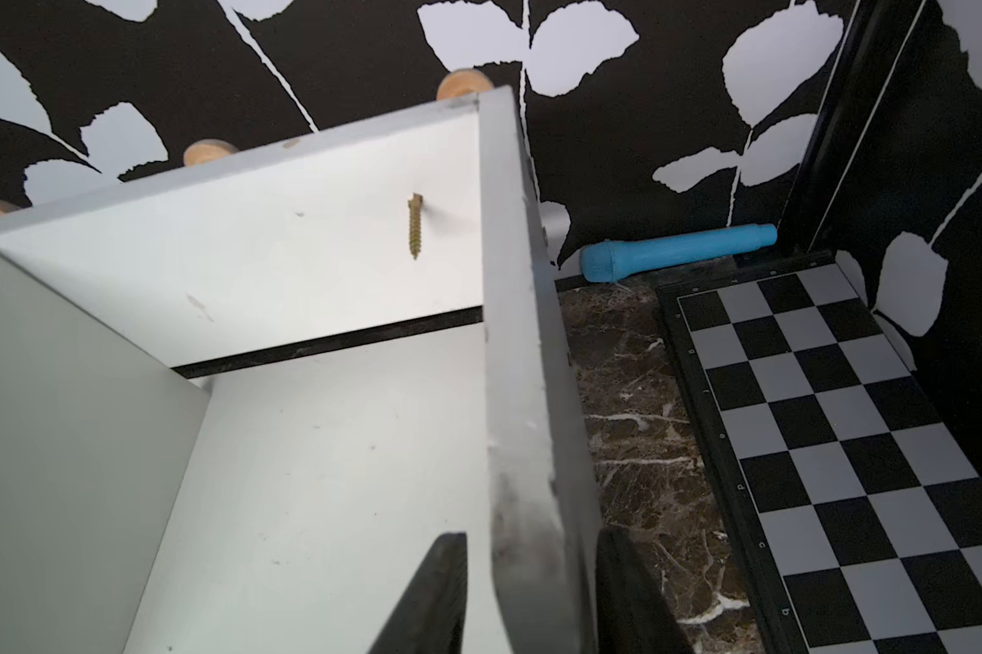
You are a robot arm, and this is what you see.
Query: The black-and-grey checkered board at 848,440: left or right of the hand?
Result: Right.
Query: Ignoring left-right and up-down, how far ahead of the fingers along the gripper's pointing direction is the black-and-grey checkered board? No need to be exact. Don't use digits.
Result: Eight inches.
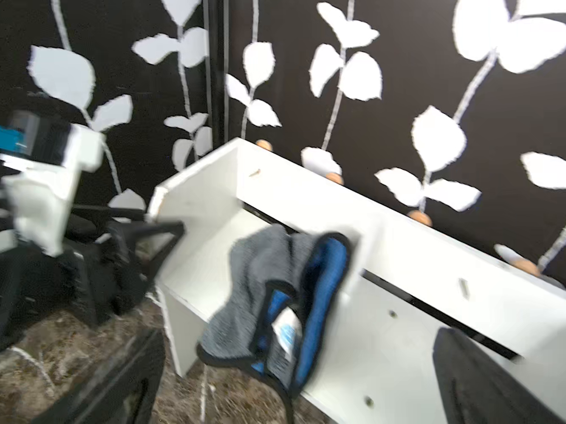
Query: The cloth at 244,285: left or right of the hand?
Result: Left.
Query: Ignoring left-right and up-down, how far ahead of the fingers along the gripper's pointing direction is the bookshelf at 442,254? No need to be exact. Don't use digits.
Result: Six inches.
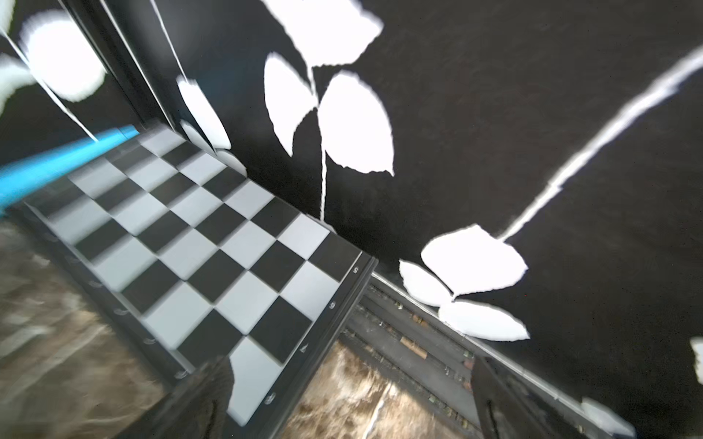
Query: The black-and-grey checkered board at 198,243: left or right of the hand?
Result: Left.
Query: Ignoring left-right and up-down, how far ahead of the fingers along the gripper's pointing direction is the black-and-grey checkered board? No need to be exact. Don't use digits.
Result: Six inches.
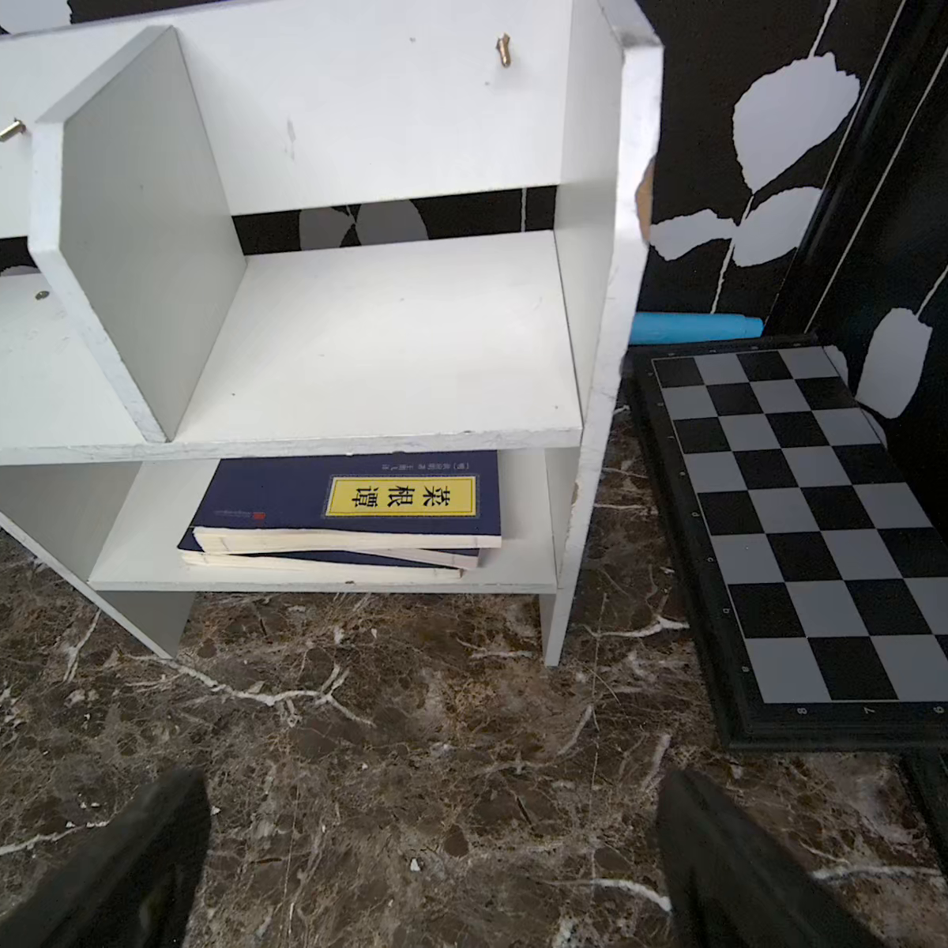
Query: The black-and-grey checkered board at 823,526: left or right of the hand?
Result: Right.
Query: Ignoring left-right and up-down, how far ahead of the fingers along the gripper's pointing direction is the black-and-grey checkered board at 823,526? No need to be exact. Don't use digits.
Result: Twelve inches.
